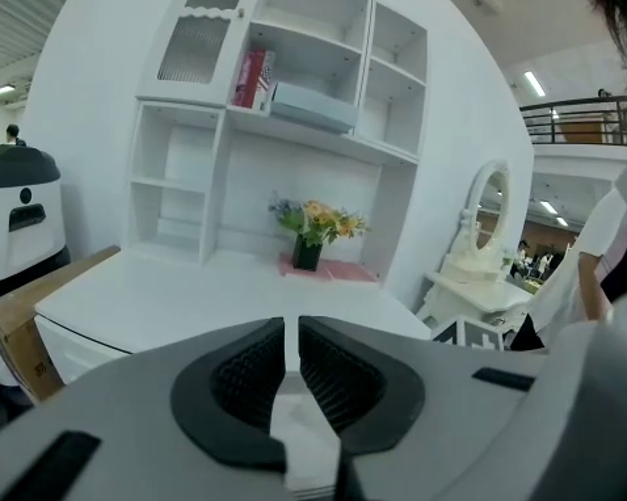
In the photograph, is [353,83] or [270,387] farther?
[353,83]

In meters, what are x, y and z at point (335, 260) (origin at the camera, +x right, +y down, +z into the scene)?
(0.102, 0.047, 0.938)

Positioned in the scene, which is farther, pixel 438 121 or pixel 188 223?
pixel 438 121

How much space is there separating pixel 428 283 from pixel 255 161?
126.1 centimetres

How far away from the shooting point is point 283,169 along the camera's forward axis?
746 millimetres

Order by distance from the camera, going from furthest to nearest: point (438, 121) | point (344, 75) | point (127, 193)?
1. point (438, 121)
2. point (344, 75)
3. point (127, 193)

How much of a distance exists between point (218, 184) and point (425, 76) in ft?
2.909

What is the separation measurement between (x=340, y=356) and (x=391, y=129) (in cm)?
96.6

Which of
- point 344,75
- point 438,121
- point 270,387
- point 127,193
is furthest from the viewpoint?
point 438,121

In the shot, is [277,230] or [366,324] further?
[277,230]

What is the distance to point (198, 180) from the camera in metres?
0.665

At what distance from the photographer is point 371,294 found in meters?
0.723

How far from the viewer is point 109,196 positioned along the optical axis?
546mm

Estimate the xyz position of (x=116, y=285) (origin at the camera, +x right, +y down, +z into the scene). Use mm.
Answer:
(-464, 101, 339)

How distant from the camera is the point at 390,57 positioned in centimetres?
68.7

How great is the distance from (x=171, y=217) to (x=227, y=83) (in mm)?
565

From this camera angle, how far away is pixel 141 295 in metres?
0.353

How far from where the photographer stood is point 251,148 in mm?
680

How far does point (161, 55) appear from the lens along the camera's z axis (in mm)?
302

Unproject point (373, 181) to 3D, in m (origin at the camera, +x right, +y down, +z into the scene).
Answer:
(0.283, -0.313, 0.875)

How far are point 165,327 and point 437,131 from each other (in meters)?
1.360

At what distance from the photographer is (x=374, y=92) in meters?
0.693

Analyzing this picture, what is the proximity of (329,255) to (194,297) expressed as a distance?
24.72 inches
